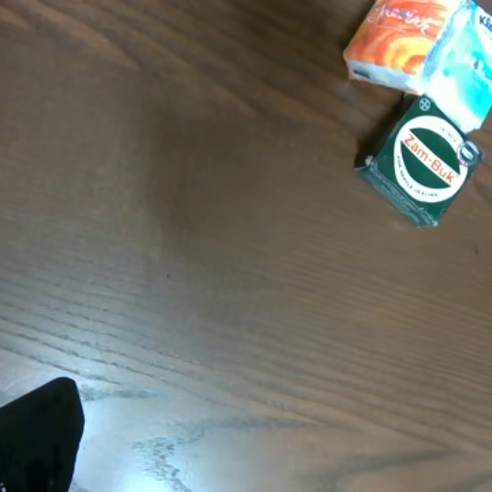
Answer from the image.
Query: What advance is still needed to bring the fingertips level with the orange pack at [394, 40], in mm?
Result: 219 millimeters
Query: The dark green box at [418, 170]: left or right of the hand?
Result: right
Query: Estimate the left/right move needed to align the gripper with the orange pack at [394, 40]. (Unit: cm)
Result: 6.2 centimeters right
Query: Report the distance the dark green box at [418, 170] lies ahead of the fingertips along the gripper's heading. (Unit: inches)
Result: 8.1 inches
